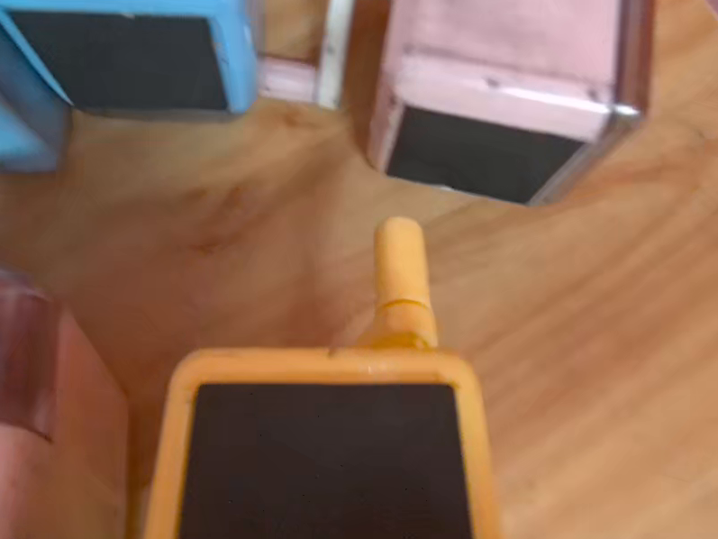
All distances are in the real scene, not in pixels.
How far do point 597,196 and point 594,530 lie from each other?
0.286 feet

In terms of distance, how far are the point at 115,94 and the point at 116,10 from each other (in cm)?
3.5

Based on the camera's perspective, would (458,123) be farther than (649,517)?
No

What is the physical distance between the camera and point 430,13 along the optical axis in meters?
0.131

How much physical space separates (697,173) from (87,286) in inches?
7.19

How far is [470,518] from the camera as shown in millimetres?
73

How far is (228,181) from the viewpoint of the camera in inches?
6.95

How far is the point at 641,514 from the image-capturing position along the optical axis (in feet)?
0.543

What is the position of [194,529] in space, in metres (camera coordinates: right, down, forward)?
(-0.019, 0.028, 0.070)

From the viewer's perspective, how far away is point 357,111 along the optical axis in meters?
0.184

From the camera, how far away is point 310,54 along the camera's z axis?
187mm

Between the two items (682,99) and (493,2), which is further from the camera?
(682,99)

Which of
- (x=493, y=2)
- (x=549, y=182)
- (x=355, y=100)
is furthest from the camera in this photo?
(x=355, y=100)

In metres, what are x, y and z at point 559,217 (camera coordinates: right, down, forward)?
(0.059, -0.015, 0.182)

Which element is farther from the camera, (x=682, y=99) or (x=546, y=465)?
(x=682, y=99)

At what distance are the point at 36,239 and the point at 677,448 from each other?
187mm

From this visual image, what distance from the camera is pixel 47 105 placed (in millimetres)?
159

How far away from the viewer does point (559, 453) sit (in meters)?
0.167

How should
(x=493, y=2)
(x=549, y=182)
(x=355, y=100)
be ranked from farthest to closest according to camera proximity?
1. (x=355, y=100)
2. (x=549, y=182)
3. (x=493, y=2)

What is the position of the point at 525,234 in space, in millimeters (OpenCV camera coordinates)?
(48, -10, 180)

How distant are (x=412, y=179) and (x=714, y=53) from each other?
10.9cm

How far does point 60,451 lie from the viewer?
0.351ft

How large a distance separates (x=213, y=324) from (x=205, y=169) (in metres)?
0.043
